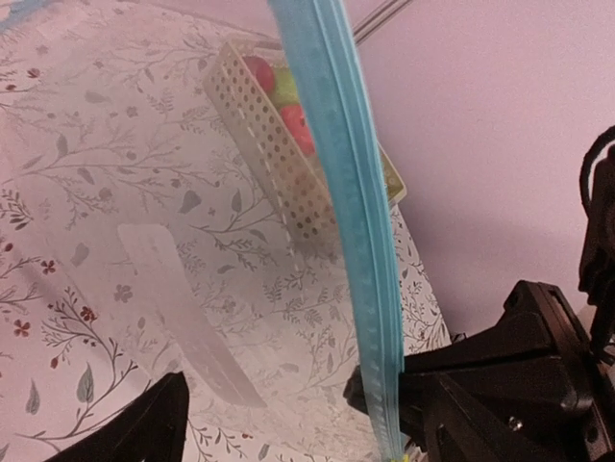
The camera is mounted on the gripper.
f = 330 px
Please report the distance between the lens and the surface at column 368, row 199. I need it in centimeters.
about 7.5 cm
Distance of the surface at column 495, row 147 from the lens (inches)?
about 22.1 in
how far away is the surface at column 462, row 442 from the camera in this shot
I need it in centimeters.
about 6.5 cm
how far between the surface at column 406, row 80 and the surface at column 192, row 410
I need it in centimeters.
about 71.9 cm
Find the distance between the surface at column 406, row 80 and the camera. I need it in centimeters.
about 66.1 cm
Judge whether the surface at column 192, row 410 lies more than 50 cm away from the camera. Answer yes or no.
no
